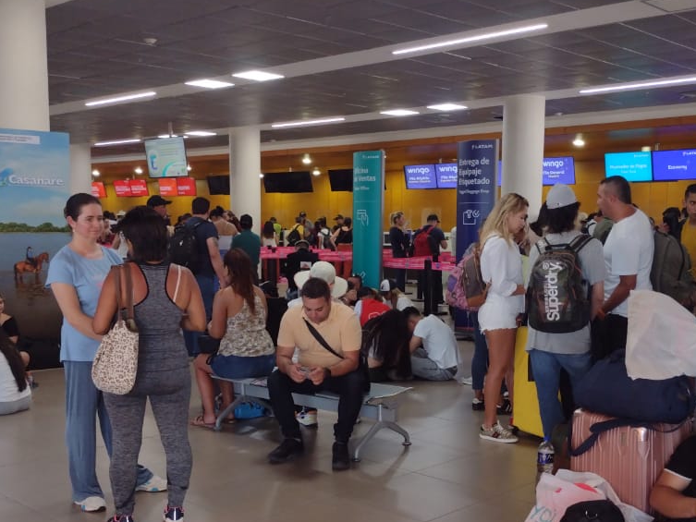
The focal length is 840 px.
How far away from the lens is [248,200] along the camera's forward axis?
19487 mm

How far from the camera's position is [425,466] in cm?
516

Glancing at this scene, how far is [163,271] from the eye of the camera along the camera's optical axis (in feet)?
12.7

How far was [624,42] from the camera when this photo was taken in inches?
397

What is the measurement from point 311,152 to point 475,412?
731 inches

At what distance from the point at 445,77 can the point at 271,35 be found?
3.49 m

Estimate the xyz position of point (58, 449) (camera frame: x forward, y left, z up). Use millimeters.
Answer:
(5576, 1924, -1258)

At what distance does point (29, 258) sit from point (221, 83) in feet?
20.4

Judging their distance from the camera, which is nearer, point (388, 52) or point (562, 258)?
point (562, 258)

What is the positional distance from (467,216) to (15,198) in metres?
6.05

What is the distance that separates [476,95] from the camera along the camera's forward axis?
1468 centimetres

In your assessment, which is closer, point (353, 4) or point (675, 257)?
point (675, 257)

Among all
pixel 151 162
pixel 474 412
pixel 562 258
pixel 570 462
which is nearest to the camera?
pixel 570 462

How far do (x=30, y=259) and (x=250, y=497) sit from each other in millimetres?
4789

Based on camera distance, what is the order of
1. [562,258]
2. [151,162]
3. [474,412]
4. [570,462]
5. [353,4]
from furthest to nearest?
[151,162] > [353,4] > [474,412] > [562,258] > [570,462]

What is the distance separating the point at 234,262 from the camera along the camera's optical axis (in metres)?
5.74

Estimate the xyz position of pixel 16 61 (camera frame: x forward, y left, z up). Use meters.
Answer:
(8.52, 3.24, 1.94)

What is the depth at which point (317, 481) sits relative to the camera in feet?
15.9

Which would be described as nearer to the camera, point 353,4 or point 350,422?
point 350,422

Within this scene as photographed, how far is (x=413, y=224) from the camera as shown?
24.7 m

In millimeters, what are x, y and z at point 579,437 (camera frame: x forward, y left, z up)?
(3805, -1076, -821)

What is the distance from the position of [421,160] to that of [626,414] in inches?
778

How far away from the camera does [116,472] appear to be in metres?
3.91
